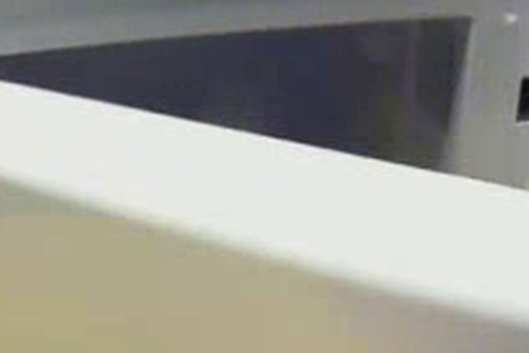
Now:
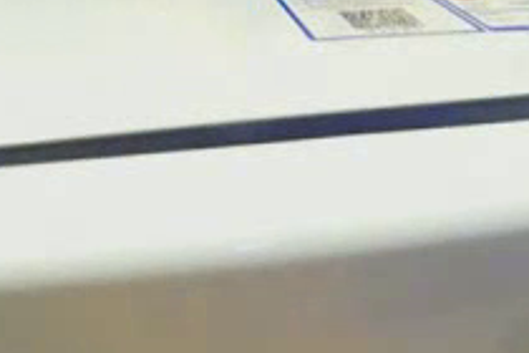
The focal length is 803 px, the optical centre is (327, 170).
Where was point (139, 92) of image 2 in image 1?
out of view
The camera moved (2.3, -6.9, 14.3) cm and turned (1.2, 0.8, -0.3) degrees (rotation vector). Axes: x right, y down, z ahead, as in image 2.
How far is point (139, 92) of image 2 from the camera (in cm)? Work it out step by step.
Match in image 1: out of view, so can't triangulate
Depth by eye ≈ 14.3 cm
